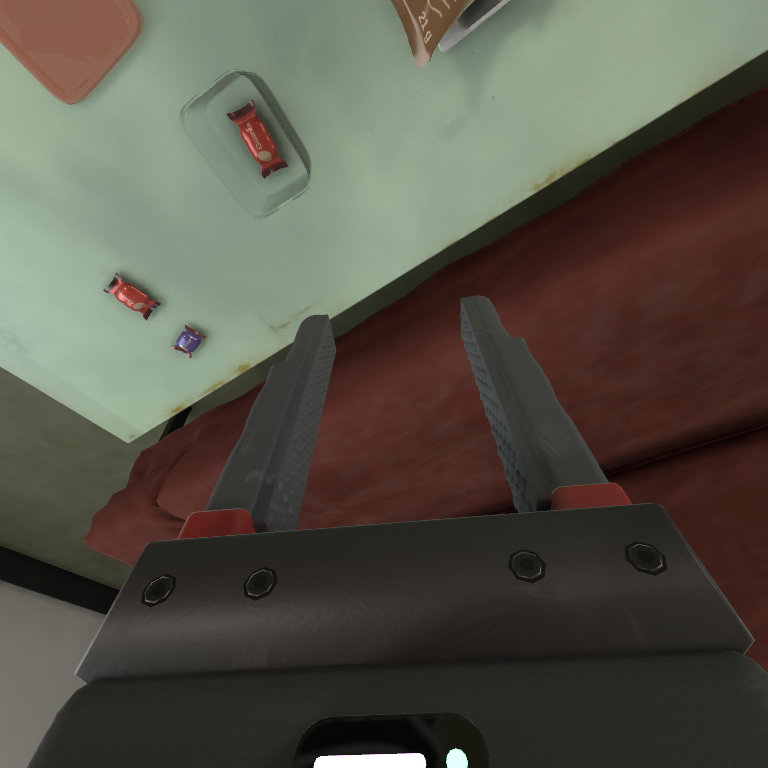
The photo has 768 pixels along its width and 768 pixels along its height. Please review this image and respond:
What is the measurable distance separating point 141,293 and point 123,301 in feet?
0.072

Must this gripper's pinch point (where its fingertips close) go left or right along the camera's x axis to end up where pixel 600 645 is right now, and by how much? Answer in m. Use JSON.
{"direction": "right", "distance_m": 0.019}

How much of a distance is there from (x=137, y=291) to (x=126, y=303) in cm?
2.0

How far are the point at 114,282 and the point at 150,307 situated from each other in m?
0.041

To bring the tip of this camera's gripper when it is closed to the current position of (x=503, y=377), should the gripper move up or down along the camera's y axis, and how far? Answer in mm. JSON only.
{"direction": "down", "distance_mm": 22}

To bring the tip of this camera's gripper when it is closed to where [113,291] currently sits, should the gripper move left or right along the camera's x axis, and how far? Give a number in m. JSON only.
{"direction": "left", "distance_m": 0.300}

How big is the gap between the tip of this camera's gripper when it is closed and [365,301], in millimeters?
711

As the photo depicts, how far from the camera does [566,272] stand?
1.574 ft

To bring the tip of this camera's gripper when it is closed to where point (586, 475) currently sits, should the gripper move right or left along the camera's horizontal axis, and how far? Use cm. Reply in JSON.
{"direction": "right", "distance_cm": 3.4}

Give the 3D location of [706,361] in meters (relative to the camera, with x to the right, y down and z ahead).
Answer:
(0.426, -0.030, 0.542)

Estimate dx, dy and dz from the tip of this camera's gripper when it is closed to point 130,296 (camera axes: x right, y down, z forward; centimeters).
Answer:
(-28.0, -7.1, 27.9)

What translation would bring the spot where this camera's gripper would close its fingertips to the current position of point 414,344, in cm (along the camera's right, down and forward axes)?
(3.7, -3.0, 39.3)

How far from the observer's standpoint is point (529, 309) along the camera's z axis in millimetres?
487

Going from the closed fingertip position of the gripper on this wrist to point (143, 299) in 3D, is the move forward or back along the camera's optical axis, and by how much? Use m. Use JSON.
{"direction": "forward", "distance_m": 0.284}

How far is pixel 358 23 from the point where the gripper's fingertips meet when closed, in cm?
29.6

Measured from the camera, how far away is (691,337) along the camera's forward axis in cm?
51.2

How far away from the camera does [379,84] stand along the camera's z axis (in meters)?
0.341

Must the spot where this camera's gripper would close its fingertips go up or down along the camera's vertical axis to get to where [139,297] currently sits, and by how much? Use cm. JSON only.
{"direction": "up", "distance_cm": 7.1}

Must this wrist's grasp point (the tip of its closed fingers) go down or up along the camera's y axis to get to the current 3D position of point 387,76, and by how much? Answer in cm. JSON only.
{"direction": "up", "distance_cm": 22.9}

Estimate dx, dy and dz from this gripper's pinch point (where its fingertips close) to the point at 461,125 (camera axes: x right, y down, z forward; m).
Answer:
(0.064, -0.204, 0.196)
